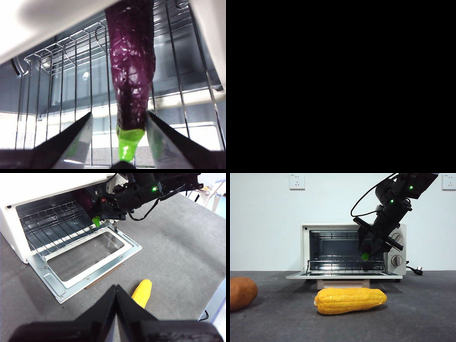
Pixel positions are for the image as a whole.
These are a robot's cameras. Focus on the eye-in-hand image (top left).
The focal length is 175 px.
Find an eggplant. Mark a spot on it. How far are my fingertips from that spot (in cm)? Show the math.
Where the fingertips would meet: pixel (120, 115), depth ≈ 13.4 cm
Eggplant: pixel (133, 71), depth ≈ 10.6 cm
Ahead = object depth - fingertip depth = 10.6 - 13.4 = -2.8 cm
Right of the fingertips ≈ 0.8 cm
Down from the fingertips ≈ -3.3 cm
Distance = √(ahead² + right² + down²) = √((-2.8)² + 0.8² + (-3.3)²) = 4.4 cm
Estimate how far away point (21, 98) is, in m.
0.268
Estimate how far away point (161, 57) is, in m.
0.200
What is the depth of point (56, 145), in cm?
8.1
